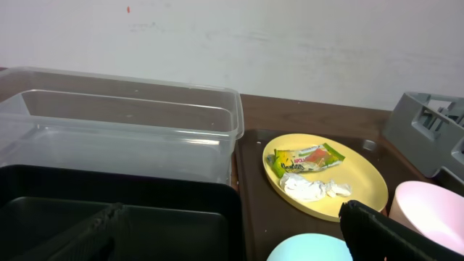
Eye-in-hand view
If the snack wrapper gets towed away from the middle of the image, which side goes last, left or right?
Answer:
left
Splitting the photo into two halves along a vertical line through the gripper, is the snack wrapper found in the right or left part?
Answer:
right
